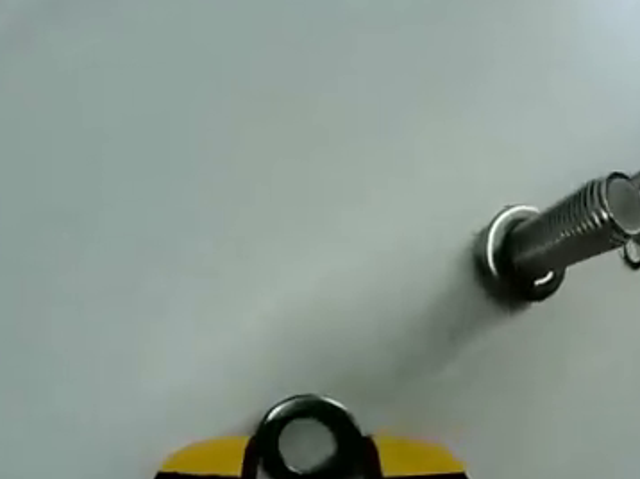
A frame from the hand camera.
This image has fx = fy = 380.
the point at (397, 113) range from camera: 15.5 cm
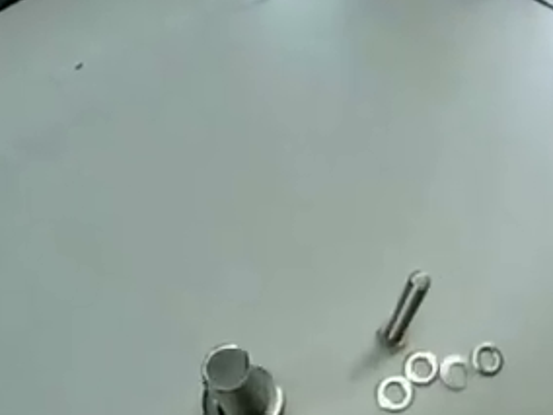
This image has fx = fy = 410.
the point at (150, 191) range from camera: 28.7 cm
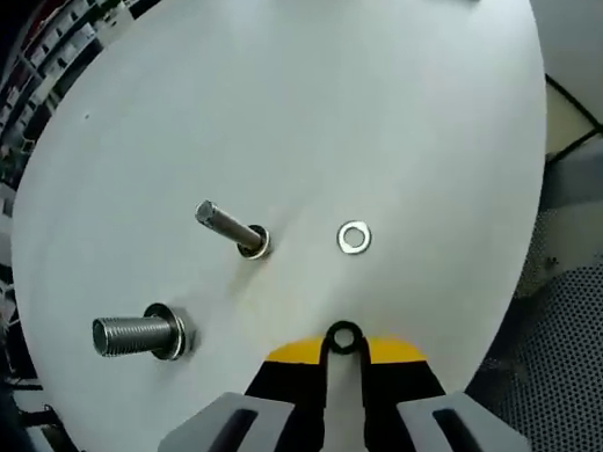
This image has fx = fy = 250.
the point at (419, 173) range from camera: 14.2 cm
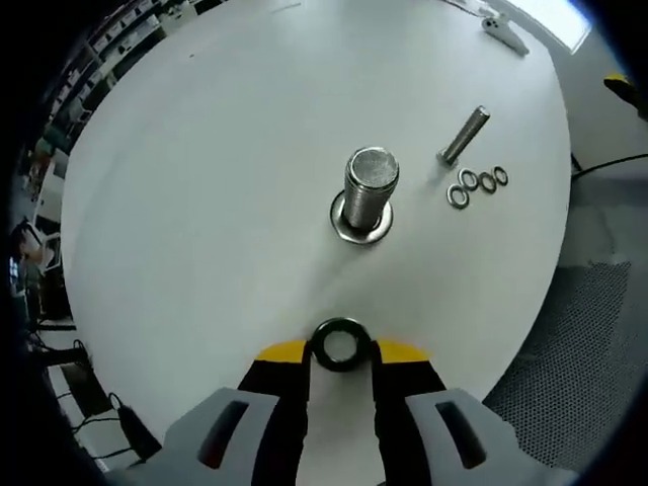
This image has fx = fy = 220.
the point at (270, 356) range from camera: 8.5 cm
